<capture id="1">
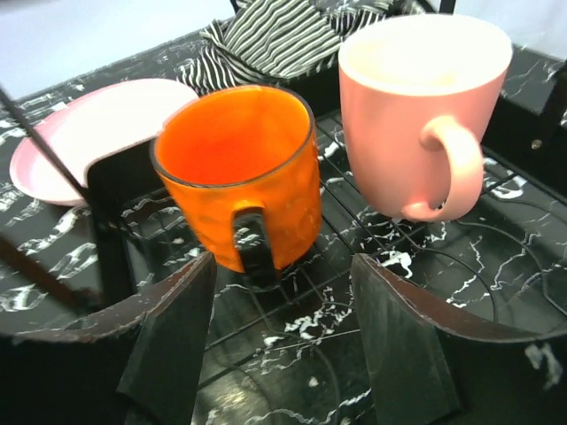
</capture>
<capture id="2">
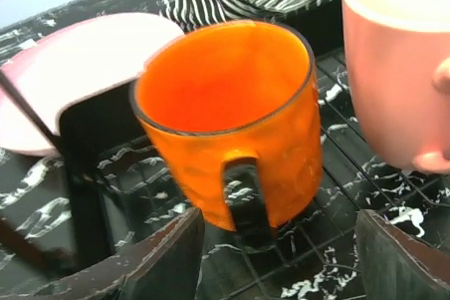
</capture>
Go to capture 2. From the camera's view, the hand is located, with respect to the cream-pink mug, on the left.
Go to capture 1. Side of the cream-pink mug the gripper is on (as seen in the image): left
